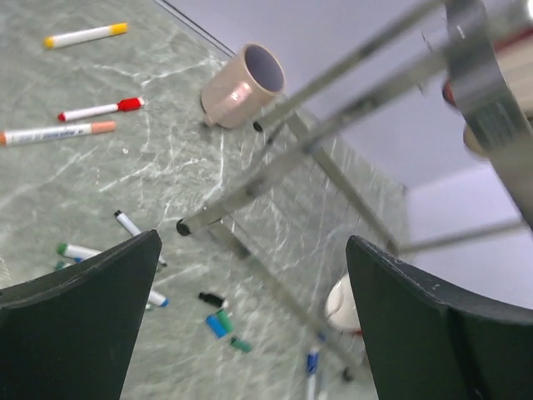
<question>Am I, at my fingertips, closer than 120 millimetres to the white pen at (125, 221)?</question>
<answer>no</answer>
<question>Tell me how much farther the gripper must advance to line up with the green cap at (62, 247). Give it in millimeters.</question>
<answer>89 millimetres</answer>
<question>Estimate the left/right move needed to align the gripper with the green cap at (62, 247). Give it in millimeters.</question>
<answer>202 millimetres left</answer>
